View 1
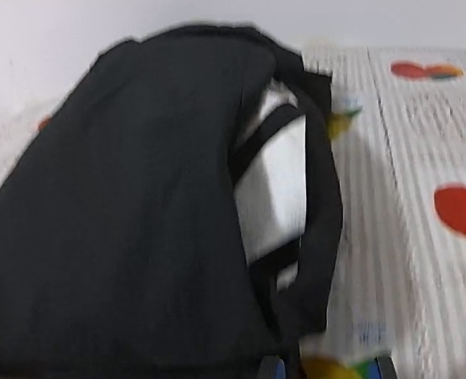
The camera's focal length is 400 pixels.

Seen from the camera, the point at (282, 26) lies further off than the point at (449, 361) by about 35.5 centimeters.
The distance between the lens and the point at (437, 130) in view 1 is 29.2 centimeters.
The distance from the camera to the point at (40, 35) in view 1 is 56.5 centimeters.
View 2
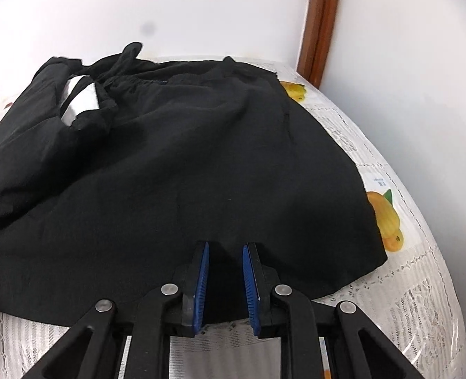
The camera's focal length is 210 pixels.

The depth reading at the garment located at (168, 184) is 14.9 centimeters.
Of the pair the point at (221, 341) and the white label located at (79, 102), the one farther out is the white label located at (79, 102).
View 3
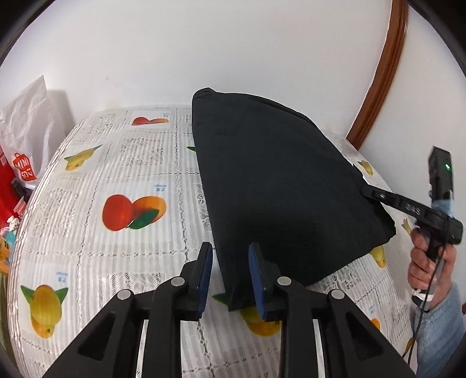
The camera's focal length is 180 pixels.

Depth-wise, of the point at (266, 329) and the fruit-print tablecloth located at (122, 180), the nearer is the point at (266, 329).
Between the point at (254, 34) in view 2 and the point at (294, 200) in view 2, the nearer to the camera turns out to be the point at (294, 200) in view 2.
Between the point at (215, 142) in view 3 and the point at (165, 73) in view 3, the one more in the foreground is the point at (215, 142) in view 3.
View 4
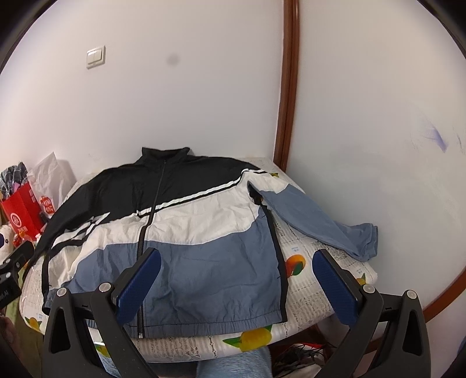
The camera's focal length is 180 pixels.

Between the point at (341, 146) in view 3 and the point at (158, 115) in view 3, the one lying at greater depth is the point at (341, 146) in view 3.
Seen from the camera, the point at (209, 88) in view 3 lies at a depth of 37.6 centimeters.
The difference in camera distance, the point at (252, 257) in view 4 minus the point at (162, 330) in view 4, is 14.1 centimeters.
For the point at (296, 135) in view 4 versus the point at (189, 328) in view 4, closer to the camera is the point at (189, 328) in view 4.
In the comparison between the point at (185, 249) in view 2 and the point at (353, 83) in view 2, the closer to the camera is the point at (185, 249) in view 2.
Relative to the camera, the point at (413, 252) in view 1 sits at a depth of 20.2 centimeters.
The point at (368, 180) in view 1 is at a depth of 26.2 centimeters.
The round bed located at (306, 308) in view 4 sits 25.8 centimeters from the camera.
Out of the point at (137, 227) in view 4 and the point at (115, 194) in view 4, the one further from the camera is the point at (115, 194) in view 4.
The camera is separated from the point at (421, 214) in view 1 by 22.4 centimeters.
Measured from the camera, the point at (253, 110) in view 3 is 28.7 centimeters away.
